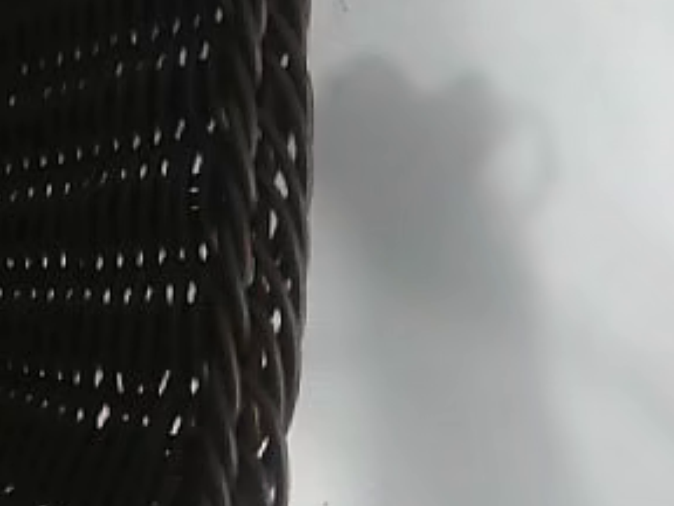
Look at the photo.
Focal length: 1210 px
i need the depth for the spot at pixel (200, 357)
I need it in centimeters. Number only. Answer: 21.5
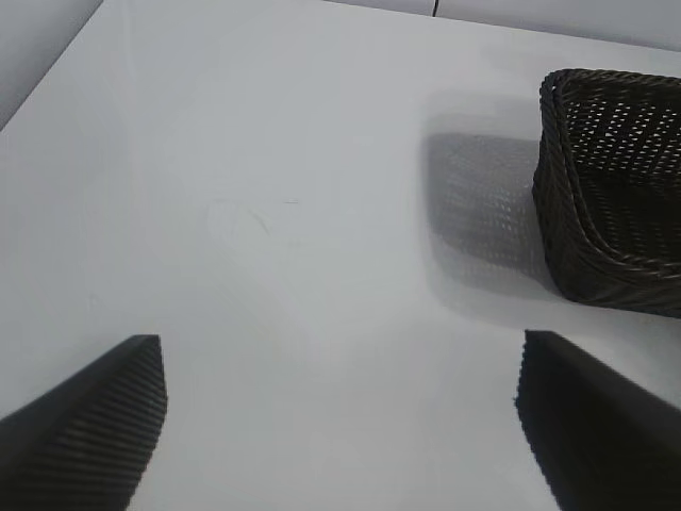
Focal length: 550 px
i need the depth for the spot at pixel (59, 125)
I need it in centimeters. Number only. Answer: 49.1
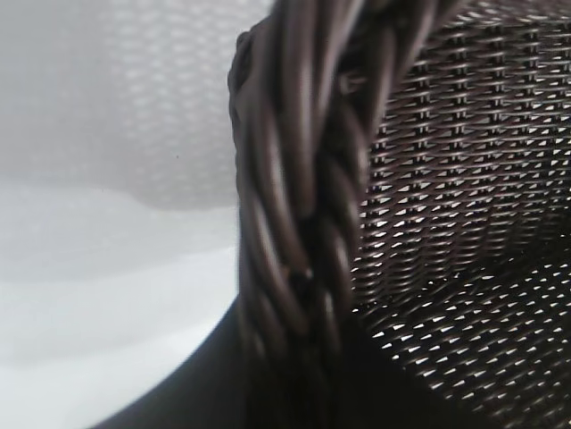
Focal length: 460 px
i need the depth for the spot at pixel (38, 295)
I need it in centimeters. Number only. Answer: 23.3
